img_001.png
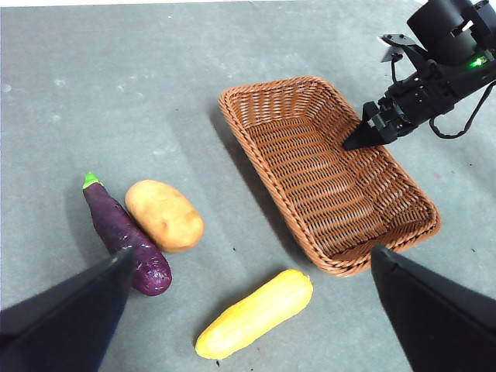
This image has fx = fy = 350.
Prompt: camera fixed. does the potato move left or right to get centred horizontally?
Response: Right

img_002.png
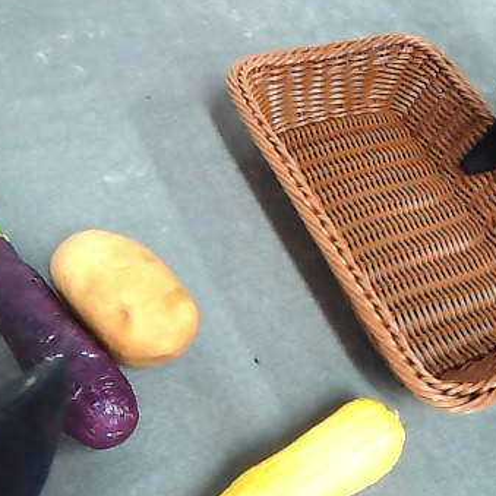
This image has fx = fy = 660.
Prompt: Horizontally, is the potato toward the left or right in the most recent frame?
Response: Left

